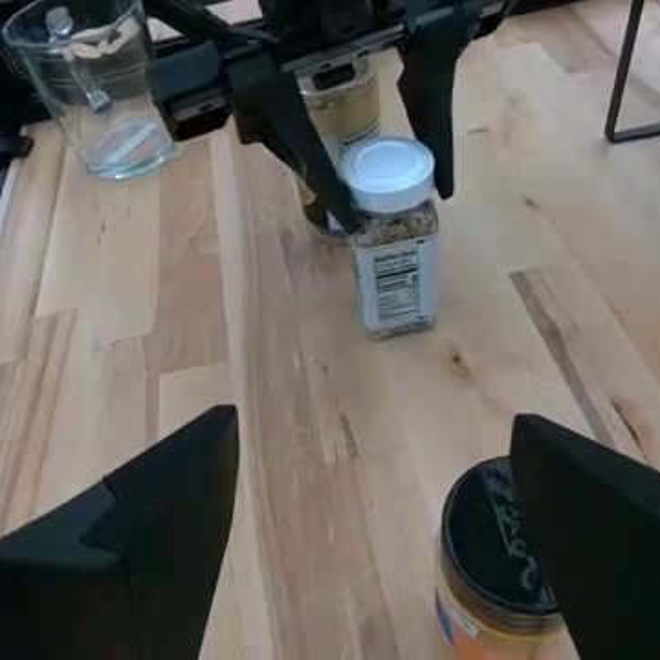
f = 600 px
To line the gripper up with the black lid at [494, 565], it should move 3.5 cm to the right and 5.8 cm down.
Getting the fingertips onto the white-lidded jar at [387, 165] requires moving 1.9 cm to the right, 3.2 cm up and 19.6 cm forward.
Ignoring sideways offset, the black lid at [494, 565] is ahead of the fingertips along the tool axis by 3.2 cm.
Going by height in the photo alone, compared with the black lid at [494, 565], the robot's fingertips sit higher.
